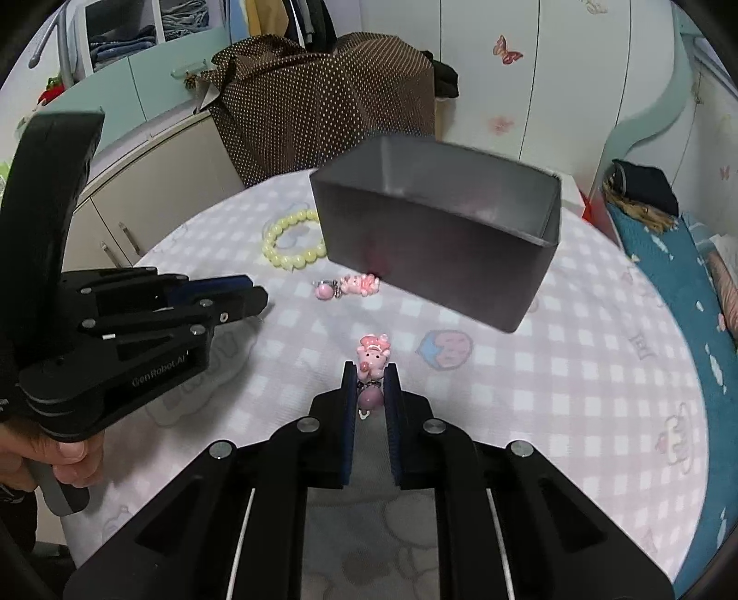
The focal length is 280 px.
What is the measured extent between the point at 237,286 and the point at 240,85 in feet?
2.403

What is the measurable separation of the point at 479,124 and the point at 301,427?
4.341 feet

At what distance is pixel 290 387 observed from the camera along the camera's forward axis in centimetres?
14.6

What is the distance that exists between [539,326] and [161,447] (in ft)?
0.806

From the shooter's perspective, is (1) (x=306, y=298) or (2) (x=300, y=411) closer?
(2) (x=300, y=411)

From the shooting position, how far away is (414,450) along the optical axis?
0.072m

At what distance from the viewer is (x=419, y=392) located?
0.456ft

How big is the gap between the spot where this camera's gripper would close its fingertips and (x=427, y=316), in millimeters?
59

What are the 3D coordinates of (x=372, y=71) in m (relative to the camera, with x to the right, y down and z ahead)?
(0.009, -0.525, 0.497)

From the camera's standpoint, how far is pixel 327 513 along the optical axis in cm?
10.2

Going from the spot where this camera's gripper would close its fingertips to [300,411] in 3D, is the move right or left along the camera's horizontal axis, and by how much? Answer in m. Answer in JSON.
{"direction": "left", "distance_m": 0.036}

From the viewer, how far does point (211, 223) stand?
0.866 ft

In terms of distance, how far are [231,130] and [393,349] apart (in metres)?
0.851

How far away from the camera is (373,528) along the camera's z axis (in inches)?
3.80

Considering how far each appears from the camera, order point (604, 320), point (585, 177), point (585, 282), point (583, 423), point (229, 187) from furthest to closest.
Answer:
point (585, 177), point (229, 187), point (585, 282), point (604, 320), point (583, 423)

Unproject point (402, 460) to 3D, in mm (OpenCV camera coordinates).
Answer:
(9, 43, 68)

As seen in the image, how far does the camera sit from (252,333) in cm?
17.1

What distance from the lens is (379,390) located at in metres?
0.126

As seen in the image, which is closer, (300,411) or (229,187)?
(300,411)

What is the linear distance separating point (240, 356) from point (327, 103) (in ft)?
1.808

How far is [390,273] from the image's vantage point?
0.178 meters

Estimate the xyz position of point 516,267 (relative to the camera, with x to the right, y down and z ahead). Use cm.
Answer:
(7.0, -1.6, 12.1)

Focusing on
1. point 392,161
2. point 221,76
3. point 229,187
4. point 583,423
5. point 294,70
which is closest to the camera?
point 583,423

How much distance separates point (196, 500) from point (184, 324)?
0.258 feet

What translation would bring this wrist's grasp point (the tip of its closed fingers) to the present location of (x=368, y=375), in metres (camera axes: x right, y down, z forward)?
(-0.001, -0.001, 0.001)

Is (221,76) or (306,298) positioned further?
(221,76)

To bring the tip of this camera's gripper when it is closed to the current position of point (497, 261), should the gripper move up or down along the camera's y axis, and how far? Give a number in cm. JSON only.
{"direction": "up", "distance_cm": 5.5}
